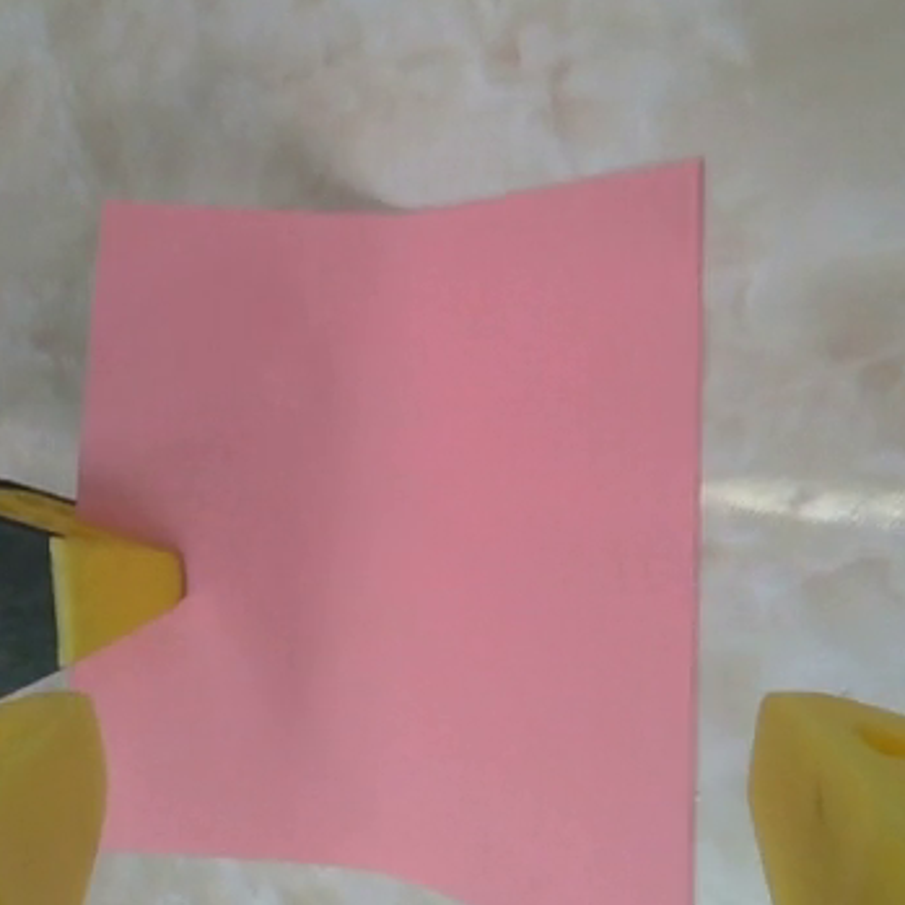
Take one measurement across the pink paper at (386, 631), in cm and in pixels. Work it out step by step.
Real size ≈ 18.8 cm
Opposite edges: (385, 873), (390, 217)
Size in pixels = √((390 - 385)² + (873 - 217)²) = 656 px
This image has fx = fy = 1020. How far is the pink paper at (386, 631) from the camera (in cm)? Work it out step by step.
Distance = focal length × real size / size in pixels = 1020 × 18.8 / 656 = 29.2 cm
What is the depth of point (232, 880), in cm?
33.2
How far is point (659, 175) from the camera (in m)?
0.244
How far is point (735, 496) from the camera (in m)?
0.223
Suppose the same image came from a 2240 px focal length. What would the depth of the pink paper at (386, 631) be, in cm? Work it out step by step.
Distance = focal length × real size / size in pixels = 2240 × 18.8 / 656 = 64.2 cm
